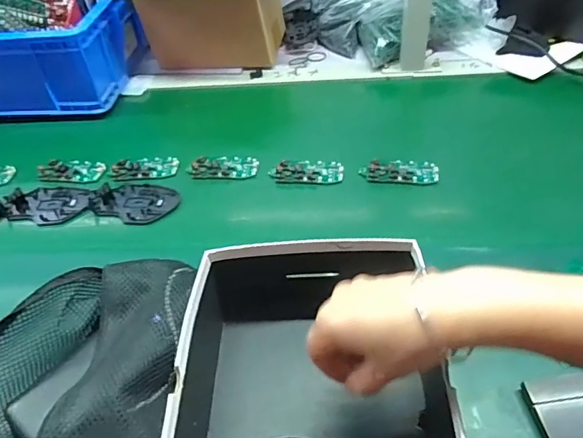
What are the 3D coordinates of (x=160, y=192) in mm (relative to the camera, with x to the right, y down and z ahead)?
(-174, -35, 630)

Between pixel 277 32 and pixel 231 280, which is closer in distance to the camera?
pixel 231 280

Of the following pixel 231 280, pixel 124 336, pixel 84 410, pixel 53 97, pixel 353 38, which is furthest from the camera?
pixel 353 38

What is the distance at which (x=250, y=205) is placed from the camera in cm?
61.0

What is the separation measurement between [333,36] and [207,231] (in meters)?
0.49

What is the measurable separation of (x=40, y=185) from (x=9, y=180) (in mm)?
67

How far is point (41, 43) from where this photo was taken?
70.8cm

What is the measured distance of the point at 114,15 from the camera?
2.636 ft

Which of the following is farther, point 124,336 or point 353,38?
point 353,38

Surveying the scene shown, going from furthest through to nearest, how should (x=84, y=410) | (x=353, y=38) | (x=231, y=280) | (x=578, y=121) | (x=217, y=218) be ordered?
1. (x=353, y=38)
2. (x=578, y=121)
3. (x=217, y=218)
4. (x=231, y=280)
5. (x=84, y=410)

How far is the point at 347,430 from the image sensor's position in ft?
1.29

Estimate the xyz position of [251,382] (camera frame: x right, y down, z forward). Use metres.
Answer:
(-0.037, 0.150, 0.436)

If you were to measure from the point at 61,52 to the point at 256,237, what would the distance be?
42.8 cm

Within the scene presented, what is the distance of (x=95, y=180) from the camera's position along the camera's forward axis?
0.67 meters

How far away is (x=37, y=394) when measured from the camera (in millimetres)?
412

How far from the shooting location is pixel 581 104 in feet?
2.29

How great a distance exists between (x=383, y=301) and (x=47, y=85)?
69.2cm

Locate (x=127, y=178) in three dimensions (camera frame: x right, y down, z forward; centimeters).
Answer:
(-22.6, -5.6, 65.7)

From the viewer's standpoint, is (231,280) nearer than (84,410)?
No

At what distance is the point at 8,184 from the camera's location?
2.201 feet

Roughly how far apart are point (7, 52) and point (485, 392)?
2.585 ft

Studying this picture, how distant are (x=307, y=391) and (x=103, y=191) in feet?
1.26

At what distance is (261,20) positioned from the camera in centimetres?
78.4
